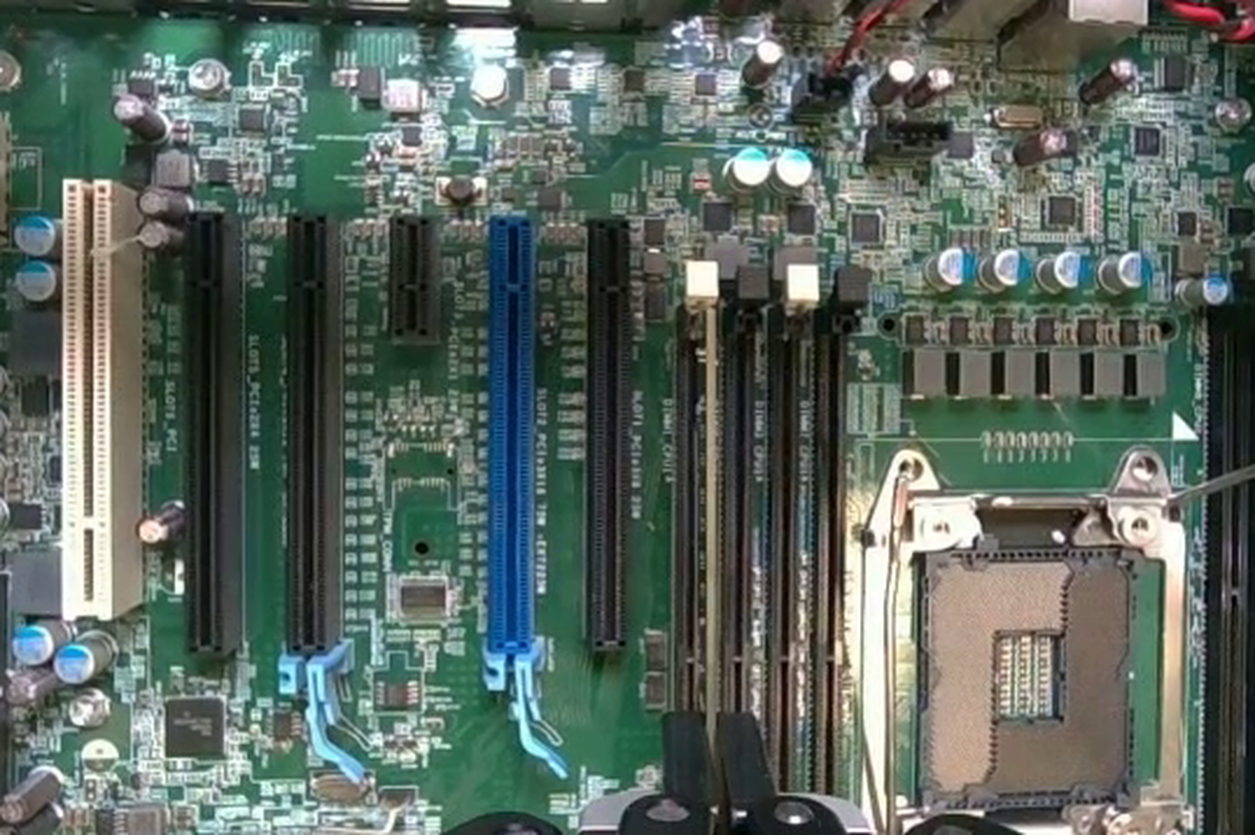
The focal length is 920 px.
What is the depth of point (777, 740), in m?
0.20
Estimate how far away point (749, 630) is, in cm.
20.3
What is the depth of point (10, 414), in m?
0.19
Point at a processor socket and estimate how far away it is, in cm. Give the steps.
Location: (1032, 665)
Edges: (1019, 492), (1022, 807)
Apparent size = √((1022 − 1019)² + (807 − 492)²) = 315 px
True size ≈ 7.2 cm
Distance = focal length × true size / apparent size = 920 × 7.2 / 315 = 21.0 cm
